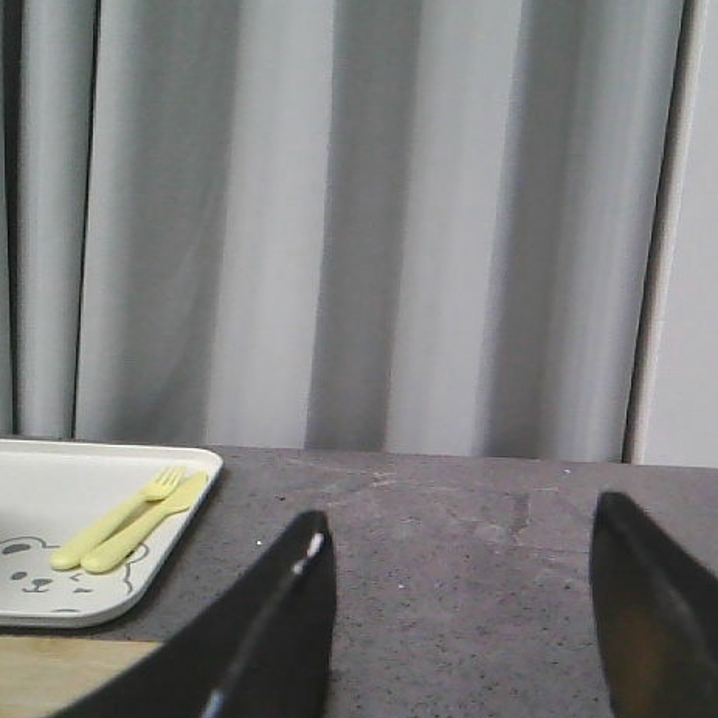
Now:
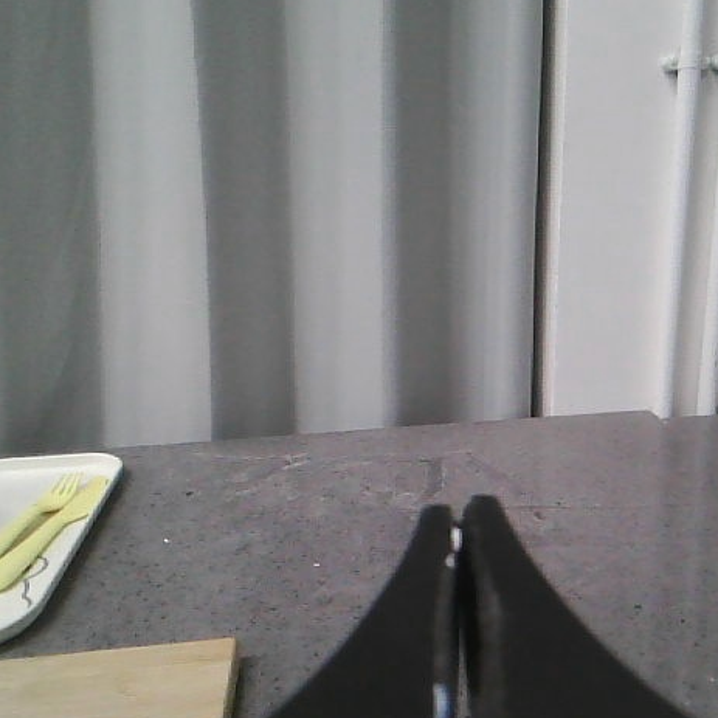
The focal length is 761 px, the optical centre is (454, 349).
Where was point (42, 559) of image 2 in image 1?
[144, 546]
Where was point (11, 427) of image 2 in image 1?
[125, 415]
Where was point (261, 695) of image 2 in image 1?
[341, 710]
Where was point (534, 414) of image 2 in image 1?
[624, 461]
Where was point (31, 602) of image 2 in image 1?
[132, 587]
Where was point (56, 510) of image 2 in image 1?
[159, 500]
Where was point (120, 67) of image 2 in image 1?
[262, 86]
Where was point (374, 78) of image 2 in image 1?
[500, 113]
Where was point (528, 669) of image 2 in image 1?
on the gripper
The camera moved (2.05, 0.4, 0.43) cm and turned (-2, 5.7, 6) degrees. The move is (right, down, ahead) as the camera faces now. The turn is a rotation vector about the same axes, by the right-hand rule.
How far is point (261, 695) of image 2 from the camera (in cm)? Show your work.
Same point in image 1: (341, 710)
Lens distortion: small
With the camera's turn undone = (341, 710) rotated by (2, -5.7, -6) degrees = (302, 698)
Parallax in x = 302 − 261 = 41 px
Pixels from centre = 302 − 454 = -152 px
Depth = (focal length × move right − pixels from centre × move ahead) / parallax = (761 × 2.05 − (-152) × 0.43) / 41 = (1560.05 − (-65.36)) / 41 = 1625.41 / 41 = 39.6 cm
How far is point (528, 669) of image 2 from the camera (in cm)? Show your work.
Same point in image 1: it moves with the camera, so can't triangulate
Depth ≈ 7.0 cm
